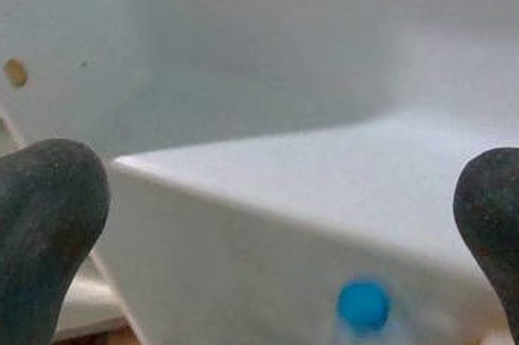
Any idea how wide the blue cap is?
1.3 inches
